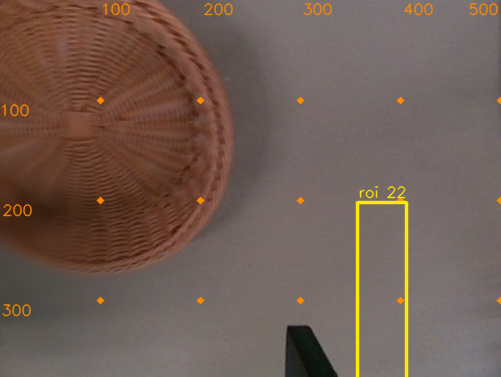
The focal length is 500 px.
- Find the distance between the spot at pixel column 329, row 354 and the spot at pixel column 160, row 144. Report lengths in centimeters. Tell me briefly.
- About 32.7 centimetres.
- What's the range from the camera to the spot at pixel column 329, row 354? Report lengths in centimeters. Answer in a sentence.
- I'd say 61.0 centimetres.
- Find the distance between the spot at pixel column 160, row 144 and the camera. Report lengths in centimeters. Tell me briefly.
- Close to 48.1 centimetres.
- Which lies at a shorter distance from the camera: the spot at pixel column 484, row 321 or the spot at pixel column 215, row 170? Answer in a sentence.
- Pretty sure it's the spot at pixel column 215, row 170.
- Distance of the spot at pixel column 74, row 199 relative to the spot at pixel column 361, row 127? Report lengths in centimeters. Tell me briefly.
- Somewhere around 29.9 centimetres.
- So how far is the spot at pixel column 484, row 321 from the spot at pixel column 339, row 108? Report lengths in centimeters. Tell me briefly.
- Around 30.3 centimetres.
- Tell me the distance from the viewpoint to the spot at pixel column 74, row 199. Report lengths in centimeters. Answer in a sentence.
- I'd estimate 50.9 centimetres.
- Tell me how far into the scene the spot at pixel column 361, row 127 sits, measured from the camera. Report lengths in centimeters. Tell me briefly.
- Roughly 48.3 centimetres.
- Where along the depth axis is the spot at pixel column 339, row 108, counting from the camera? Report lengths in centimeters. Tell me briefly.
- 47.5 centimetres, roughly.
